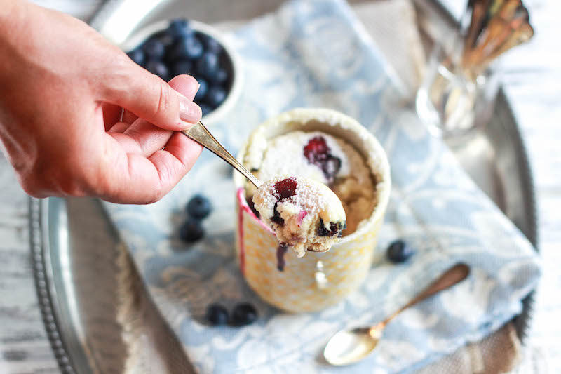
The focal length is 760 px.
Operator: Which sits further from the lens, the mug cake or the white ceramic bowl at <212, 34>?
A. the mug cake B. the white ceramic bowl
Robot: B.
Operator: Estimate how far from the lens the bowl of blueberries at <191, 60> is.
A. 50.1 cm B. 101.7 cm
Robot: A.
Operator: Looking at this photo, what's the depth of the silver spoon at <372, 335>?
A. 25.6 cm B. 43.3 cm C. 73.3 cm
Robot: B.
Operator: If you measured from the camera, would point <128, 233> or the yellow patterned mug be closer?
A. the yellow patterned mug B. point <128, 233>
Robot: A.
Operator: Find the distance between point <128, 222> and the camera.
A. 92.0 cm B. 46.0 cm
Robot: B.
